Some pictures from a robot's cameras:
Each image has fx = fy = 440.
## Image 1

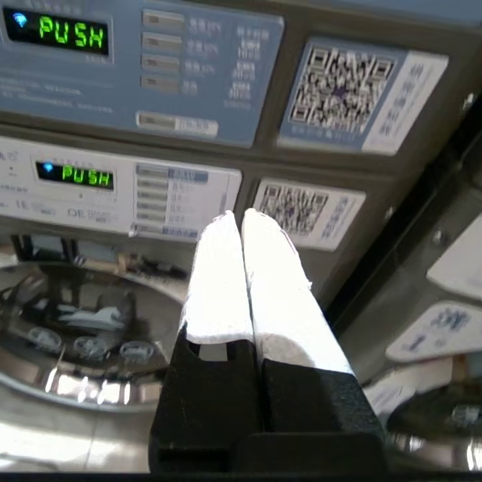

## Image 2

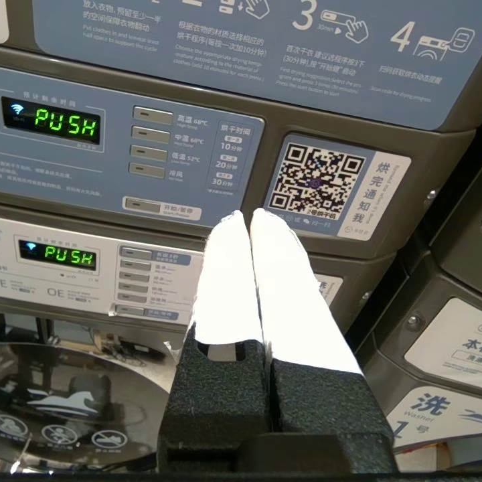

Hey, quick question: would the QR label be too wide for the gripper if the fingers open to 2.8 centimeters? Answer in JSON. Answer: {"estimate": true}
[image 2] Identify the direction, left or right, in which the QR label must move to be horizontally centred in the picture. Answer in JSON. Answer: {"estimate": "left"}
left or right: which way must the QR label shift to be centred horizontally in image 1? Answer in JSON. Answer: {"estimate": "left"}
